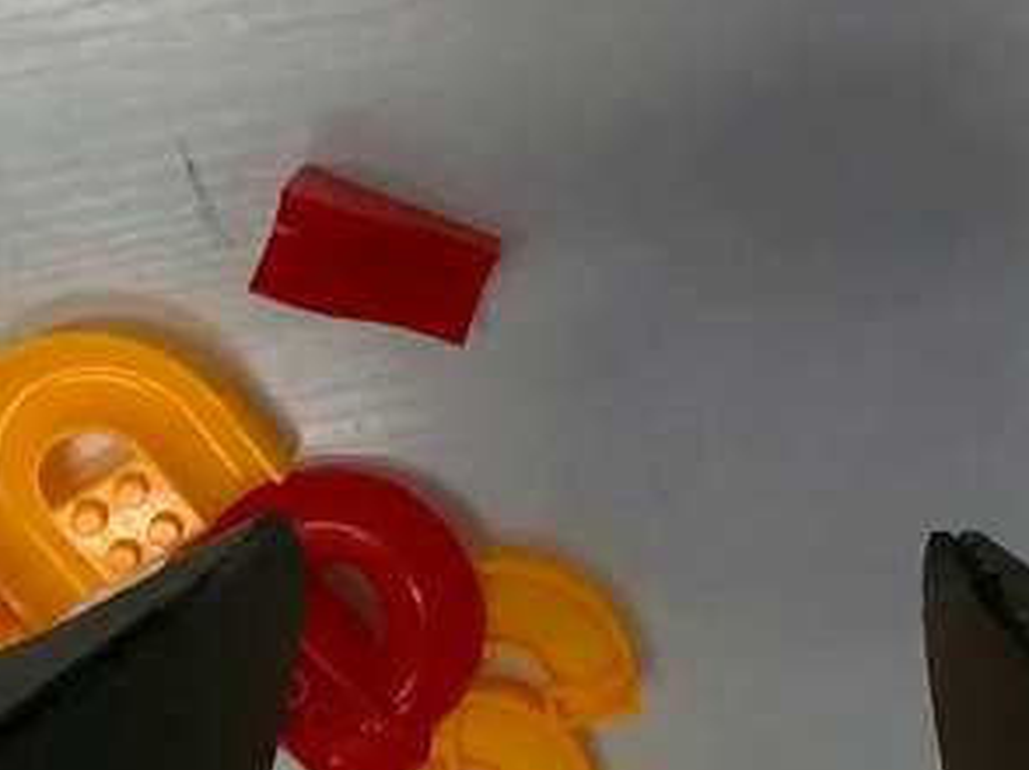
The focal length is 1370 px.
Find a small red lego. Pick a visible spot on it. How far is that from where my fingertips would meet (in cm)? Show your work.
Where the fingertips would meet: at (609, 550), depth ≈ 14.9 cm
Small red lego: at (355, 253), depth ≈ 19.6 cm
Ahead = object depth - fingertip depth = 19.6 - 14.9 = 4.7 cm
Right of the fingertips ≈ -3.8 cm
Down from the fingertips ≈ -3.7 cm
Distance = sqrt(ahead^2 + right^2 + down^2) = sqrt(4.7^2 + (-3.8)^2 + (-3.7)^2) = 7.1 cm
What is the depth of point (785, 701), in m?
0.241
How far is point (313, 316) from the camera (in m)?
0.210
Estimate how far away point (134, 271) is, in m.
0.205
